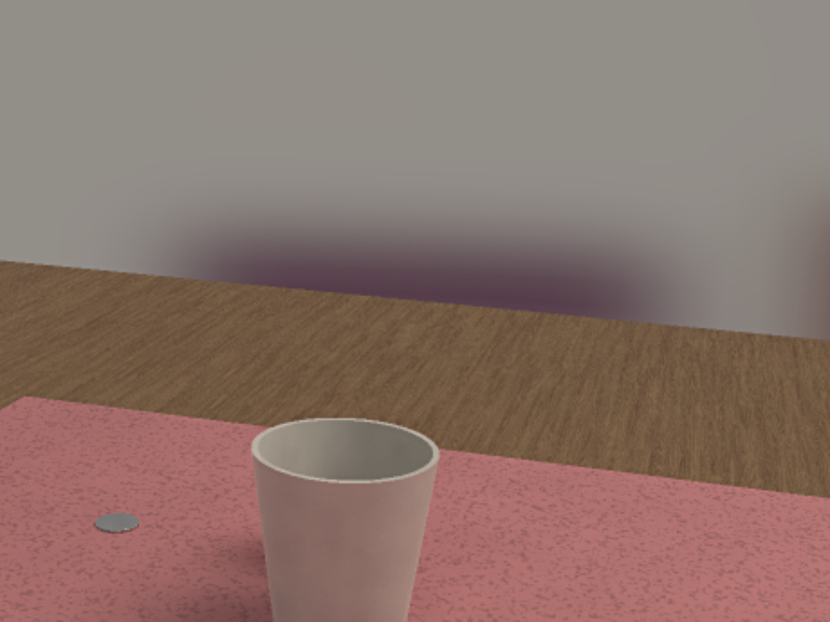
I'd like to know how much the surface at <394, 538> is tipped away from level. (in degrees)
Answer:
Approximately 82 degrees.
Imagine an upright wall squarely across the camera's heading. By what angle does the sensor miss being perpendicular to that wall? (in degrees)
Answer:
Approximately 76 degrees.
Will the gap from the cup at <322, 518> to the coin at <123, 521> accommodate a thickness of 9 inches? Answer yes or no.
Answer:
No.
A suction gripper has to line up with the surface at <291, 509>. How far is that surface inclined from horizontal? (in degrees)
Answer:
Approximately 82 degrees.
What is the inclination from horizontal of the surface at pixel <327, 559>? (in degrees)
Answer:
Approximately 82 degrees.
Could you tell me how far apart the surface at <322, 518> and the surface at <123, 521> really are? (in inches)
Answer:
Approximately 8 inches.
